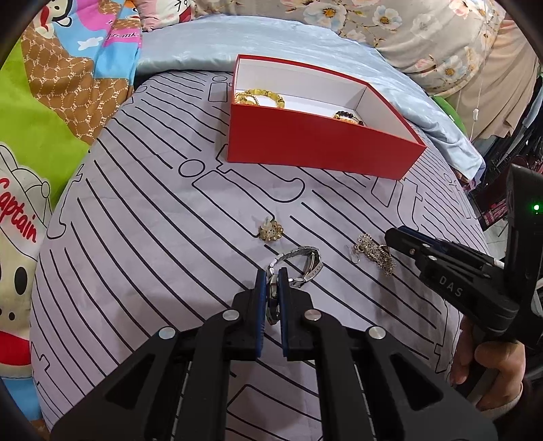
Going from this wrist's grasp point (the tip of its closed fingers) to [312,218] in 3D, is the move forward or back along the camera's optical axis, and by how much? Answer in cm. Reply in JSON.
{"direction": "forward", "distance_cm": 5.5}

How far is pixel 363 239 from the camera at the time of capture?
7.36 inches

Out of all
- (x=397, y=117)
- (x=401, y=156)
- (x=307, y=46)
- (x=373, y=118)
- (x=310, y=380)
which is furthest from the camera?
(x=307, y=46)

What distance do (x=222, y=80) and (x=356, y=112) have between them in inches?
9.86

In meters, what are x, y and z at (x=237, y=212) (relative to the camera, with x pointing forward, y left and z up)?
(0.173, 0.029, 0.006)

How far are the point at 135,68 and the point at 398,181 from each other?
49.6cm

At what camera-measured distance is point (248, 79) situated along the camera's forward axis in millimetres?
273

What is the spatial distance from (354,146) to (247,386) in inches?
8.96

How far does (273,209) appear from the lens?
182 mm

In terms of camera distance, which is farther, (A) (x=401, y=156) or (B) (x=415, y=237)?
(A) (x=401, y=156)

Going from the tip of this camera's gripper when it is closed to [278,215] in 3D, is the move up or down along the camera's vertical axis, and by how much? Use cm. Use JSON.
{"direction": "up", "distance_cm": 3.9}

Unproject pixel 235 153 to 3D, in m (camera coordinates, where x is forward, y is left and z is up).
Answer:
(0.190, 0.034, 0.063)

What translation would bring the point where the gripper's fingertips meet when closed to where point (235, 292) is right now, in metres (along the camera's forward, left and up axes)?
(0.010, 0.026, -0.016)

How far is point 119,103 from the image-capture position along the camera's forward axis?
25.0 centimetres

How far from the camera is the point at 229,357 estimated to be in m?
0.062

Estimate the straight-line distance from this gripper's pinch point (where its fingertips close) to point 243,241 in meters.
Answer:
0.042

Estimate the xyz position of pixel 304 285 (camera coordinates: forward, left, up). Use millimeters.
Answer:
(154, -26, -50)

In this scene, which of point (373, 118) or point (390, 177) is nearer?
point (390, 177)

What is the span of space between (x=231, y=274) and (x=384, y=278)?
0.450 ft

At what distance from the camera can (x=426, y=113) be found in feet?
1.454

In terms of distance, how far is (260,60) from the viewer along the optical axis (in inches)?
9.74

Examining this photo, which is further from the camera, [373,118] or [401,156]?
[373,118]

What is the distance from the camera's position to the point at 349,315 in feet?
0.482

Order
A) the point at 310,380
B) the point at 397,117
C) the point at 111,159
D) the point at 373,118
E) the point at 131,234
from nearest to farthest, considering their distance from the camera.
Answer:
the point at 310,380 → the point at 131,234 → the point at 111,159 → the point at 397,117 → the point at 373,118

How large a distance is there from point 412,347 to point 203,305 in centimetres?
19.2

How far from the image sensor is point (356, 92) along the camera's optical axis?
0.987ft

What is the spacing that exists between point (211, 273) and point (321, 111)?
0.290 m
